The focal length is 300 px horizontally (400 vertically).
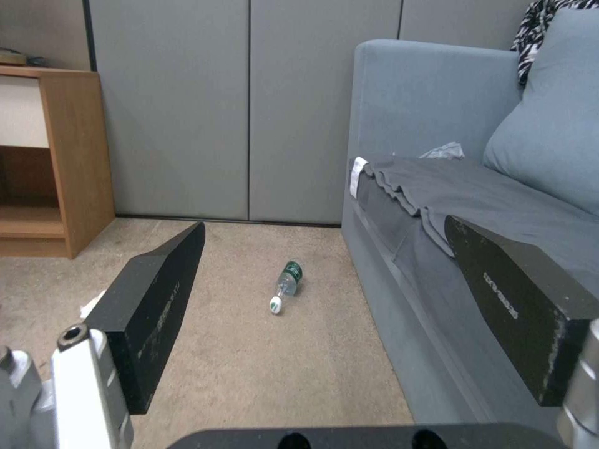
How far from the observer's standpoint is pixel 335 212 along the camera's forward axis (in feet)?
4.083

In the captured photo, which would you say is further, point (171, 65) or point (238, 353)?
point (171, 65)

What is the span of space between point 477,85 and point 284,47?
59.9cm

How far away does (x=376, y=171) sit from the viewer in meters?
0.745

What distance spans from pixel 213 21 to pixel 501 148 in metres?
0.891

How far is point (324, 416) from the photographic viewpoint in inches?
24.43

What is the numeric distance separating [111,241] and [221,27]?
0.671 m

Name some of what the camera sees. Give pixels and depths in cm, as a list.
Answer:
- bottle [287, 284]: 88.0 cm

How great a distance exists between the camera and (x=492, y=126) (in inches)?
36.97

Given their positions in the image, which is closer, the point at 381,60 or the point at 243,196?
the point at 381,60

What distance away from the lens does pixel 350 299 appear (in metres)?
0.918

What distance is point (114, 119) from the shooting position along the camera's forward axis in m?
1.087

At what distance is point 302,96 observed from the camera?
1.065 meters

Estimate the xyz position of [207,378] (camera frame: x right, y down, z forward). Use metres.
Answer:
(-0.201, 0.252, 0.658)

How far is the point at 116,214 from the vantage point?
48.26 inches

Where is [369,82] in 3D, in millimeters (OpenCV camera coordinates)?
(204, -312, 894)

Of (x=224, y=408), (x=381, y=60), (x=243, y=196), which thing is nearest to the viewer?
(x=224, y=408)

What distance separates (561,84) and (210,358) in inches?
36.87
